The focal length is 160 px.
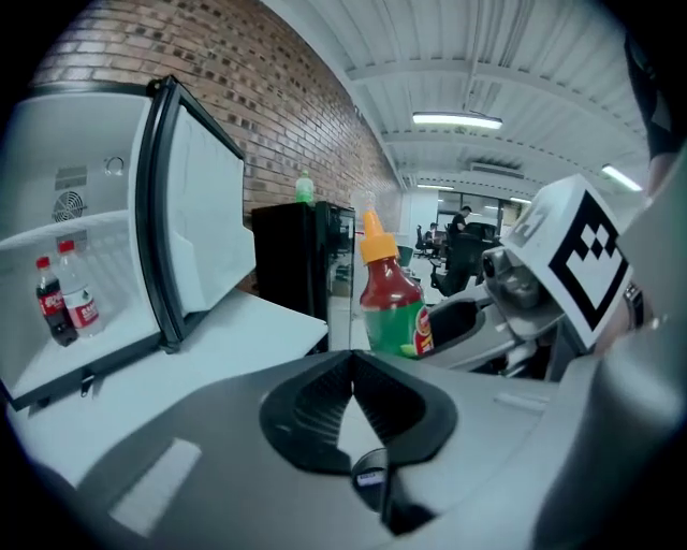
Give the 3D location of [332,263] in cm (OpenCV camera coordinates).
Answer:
(-6.3, -3.7, 66.6)

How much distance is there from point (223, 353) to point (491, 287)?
1.299ft

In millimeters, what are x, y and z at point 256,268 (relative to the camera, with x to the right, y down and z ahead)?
(-483, -25, 790)

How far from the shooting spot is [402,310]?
0.378 ft

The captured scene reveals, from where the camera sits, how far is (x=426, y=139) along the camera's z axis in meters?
2.347

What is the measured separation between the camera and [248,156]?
2.009ft

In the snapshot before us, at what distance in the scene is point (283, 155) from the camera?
80.1cm

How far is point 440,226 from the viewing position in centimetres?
517.3

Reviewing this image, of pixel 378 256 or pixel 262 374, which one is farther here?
pixel 378 256

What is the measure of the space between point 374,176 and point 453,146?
7.014 feet

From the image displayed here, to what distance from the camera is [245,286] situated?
0.765m

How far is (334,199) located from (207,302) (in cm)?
139.8

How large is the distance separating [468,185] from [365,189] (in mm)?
4821

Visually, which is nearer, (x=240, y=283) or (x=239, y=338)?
(x=239, y=338)

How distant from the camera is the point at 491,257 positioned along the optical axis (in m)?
0.105

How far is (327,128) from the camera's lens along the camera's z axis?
3.571 feet

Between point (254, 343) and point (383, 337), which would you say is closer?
point (383, 337)

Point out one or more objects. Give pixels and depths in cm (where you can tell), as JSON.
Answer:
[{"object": "clear bottle", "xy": [76, 289]}, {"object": "green bottle", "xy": [305, 189], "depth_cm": 79.6}, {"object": "black cabinet", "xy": [305, 258], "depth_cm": 62.9}, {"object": "dark cola bottle", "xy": [52, 303]}]
